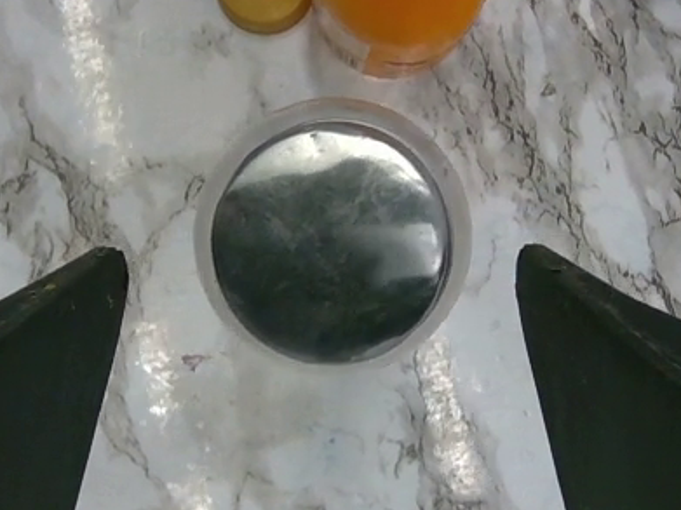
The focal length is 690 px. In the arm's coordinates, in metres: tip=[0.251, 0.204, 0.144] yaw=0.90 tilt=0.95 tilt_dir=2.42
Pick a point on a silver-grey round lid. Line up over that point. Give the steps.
Silver-grey round lid: pixel (331, 237)
Where the gripper would land: (318, 262)
Error right in the image: about 0.003 m
Error up in the image: about 0.006 m
Image right, in the arm's axes = (cos(yaw), sin(yaw)) = (cos(0.90), sin(0.90)) = (0.622, 0.783)
Image up, in the arm's axes = (-sin(yaw), cos(yaw)) = (-0.783, 0.622)
Move = error right * image right + error up * image up = 0.003 * (0.622, 0.783) + 0.006 * (-0.783, 0.622) = (-0.003, 0.006) m
Goal = tip + move = (0.251, 0.204) + (-0.003, 0.006) = (0.248, 0.210) m
Distance to move = sqrt((-0.003)^2 + 0.006^2) = 0.007 m
Lined up before the move (within 0.02 m)? 0.007 < 0.02, so yes
